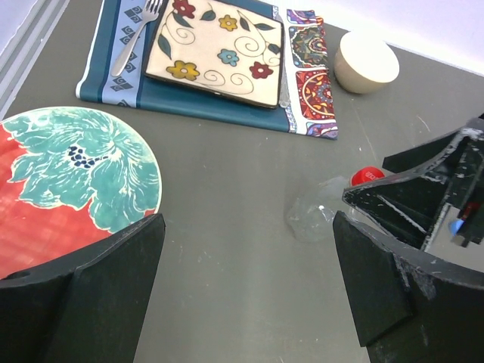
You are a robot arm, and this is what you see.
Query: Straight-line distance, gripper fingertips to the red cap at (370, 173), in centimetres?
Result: 17.8 centimetres
